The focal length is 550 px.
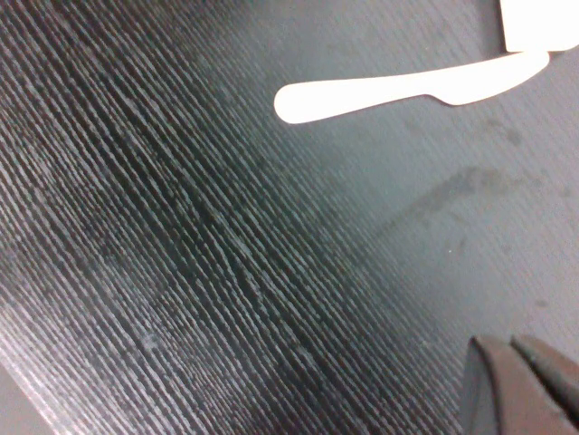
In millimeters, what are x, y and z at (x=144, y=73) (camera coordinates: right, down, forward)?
(-83, -90, 319)

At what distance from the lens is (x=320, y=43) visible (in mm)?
336

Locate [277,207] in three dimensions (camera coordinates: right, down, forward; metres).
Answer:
(-0.007, -0.013, 0.325)

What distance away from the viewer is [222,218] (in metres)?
0.319

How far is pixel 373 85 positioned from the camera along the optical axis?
33.9 centimetres

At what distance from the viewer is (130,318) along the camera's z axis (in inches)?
12.12

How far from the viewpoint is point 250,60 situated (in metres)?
0.329

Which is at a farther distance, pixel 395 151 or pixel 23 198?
pixel 395 151

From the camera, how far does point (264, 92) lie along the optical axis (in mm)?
329

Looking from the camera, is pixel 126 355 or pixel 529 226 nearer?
pixel 126 355

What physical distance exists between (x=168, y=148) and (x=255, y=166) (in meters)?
0.051

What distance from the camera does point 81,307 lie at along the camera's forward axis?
0.304 meters

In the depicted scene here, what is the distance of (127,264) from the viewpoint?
12.19 inches

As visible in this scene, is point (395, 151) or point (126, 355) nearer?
point (126, 355)

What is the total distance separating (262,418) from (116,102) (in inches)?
7.81

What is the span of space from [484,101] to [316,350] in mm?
189

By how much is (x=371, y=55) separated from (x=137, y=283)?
196 mm

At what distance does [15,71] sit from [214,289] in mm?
165

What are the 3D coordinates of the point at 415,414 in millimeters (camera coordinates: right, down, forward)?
(76, 110, 328)

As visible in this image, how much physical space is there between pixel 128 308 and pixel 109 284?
0.018 meters

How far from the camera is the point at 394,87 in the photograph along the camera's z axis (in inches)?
13.42
